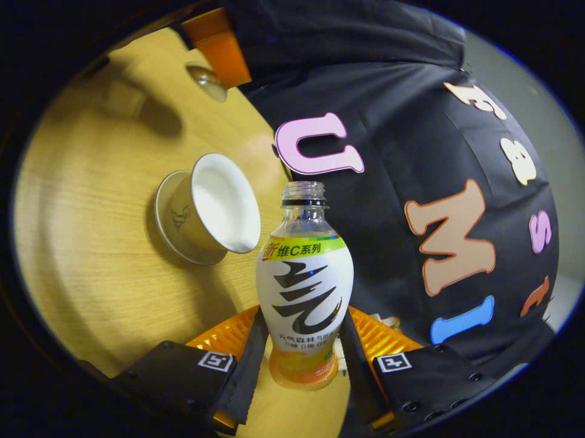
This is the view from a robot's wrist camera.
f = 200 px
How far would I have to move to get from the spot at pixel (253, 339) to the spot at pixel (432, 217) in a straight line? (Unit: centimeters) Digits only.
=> 64.8
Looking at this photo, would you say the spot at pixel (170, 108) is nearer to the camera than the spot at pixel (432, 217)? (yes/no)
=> Yes.
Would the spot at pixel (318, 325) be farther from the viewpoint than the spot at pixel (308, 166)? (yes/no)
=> No.
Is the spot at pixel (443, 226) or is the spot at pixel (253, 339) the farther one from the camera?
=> spot at pixel (443, 226)
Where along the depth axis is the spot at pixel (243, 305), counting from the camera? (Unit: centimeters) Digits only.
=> 19.3
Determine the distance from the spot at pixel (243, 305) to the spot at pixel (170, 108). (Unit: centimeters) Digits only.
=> 28.7
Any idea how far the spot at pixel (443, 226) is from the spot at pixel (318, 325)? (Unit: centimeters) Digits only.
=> 63.1
